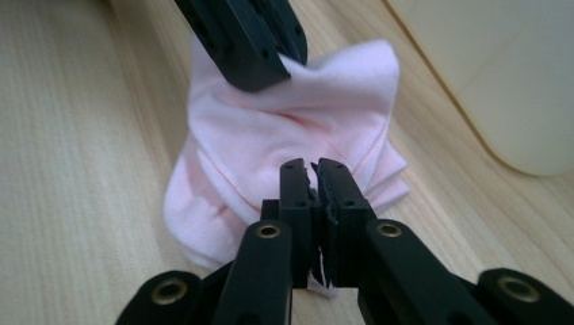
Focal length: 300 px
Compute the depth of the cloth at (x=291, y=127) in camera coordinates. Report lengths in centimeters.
10.9 centimeters
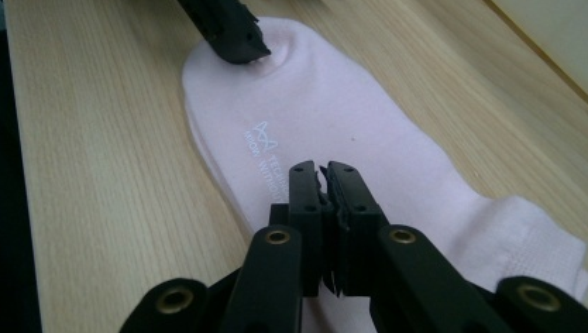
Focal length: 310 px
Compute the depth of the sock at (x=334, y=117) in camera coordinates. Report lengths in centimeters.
13.1 centimeters
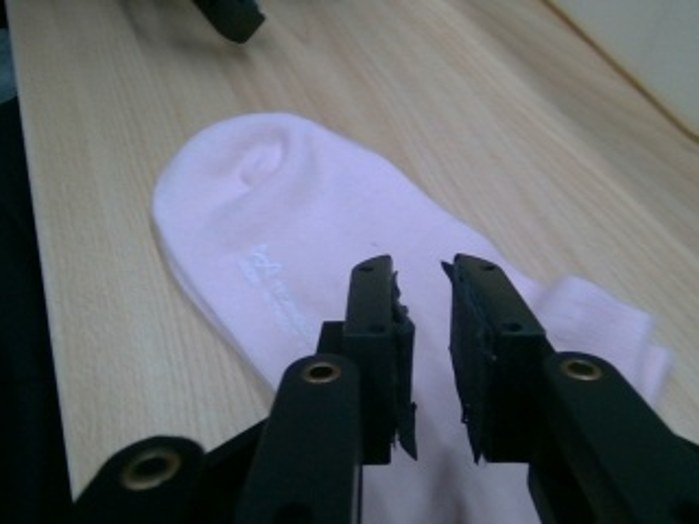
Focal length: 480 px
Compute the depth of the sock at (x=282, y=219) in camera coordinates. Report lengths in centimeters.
16.9 centimeters
